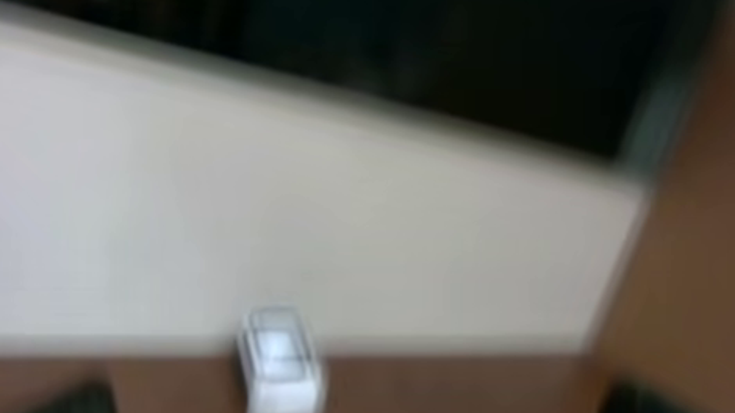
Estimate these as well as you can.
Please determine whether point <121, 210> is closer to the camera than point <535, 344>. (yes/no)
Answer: yes
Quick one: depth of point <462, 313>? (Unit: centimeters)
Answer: Depth: 89.8 cm.
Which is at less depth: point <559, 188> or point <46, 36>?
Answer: The nearer one is point <46, 36>.
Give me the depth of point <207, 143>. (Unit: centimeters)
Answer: Estimated at 61.0 cm.
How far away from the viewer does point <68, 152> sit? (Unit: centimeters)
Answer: Estimated at 54.5 cm.
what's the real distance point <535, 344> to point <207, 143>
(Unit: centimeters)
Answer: About 76.4 cm apart.
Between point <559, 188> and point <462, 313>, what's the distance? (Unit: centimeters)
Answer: About 28.0 cm.
